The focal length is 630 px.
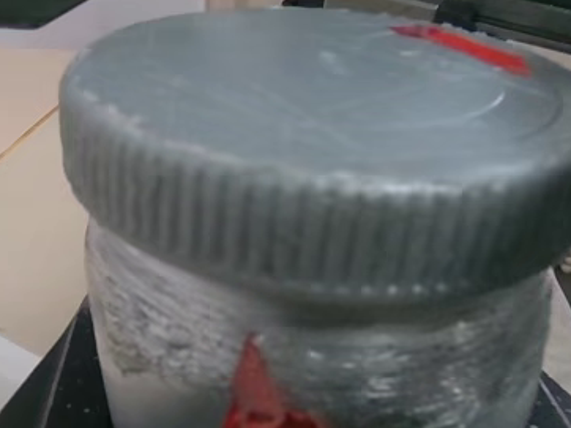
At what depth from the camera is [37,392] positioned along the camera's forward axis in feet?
0.21

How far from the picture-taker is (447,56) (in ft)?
0.22

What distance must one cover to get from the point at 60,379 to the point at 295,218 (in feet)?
0.12

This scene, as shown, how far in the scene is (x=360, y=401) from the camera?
54 millimetres

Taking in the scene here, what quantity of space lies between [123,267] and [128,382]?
12mm

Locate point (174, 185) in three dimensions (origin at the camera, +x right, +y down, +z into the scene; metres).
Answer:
(-0.009, -0.002, 0.051)

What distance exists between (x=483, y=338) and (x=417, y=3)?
0.209ft

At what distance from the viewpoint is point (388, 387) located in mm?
54

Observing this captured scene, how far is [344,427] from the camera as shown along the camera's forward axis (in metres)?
0.05

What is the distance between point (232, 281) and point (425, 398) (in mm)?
20

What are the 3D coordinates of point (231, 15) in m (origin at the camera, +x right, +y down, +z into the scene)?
(-0.006, -0.022, 0.070)

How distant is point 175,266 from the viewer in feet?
0.17

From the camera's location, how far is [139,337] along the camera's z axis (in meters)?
0.06

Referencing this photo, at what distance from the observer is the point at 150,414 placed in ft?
0.18

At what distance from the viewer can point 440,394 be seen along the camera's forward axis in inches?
2.17

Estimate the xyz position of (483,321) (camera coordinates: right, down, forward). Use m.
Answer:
(0.017, 0.009, 0.056)
